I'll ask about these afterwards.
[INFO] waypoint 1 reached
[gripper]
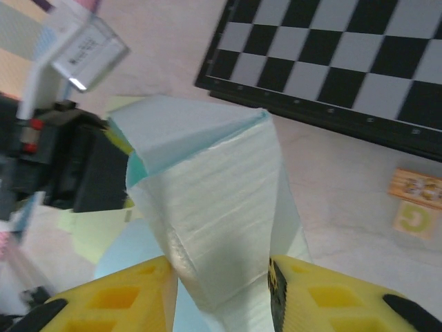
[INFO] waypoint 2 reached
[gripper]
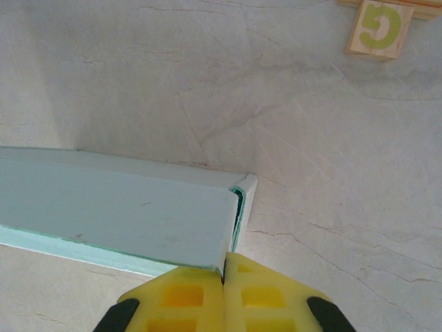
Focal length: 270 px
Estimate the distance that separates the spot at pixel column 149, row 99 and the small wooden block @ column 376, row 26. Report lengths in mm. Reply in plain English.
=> Going straight from the spot at pixel column 149, row 99 to the small wooden block @ column 376, row 26 covers 161 millimeters.
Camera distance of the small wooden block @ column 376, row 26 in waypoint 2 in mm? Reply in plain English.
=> Seen from the camera, the small wooden block @ column 376, row 26 in waypoint 2 lies at a depth of 164 millimeters.
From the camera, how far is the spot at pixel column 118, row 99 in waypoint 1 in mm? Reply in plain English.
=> Seen from the camera, the spot at pixel column 118, row 99 in waypoint 1 lies at a depth of 545 millimeters.
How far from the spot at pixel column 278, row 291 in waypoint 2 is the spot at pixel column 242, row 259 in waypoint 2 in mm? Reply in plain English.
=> Measured in 3D, the distance from the spot at pixel column 242, row 259 in waypoint 2 to the spot at pixel column 278, row 291 in waypoint 2 is 18 millimeters.
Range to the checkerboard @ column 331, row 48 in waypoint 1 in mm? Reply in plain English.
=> The camera sees the checkerboard @ column 331, row 48 in waypoint 1 at a depth of 297 millimeters.
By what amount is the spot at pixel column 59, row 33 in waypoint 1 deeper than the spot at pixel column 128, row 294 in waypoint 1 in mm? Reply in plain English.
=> The extra depth of the spot at pixel column 59, row 33 in waypoint 1 over the spot at pixel column 128, row 294 in waypoint 1 is 84 millimeters.
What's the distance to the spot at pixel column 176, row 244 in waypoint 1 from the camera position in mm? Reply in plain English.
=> Judging by eye, the spot at pixel column 176, row 244 in waypoint 1 is 77 millimeters from the camera.
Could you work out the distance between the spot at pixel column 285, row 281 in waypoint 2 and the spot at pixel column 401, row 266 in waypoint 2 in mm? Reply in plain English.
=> The 3D distance between the spot at pixel column 285, row 281 in waypoint 2 and the spot at pixel column 401, row 266 in waypoint 2 comes to 170 millimeters.
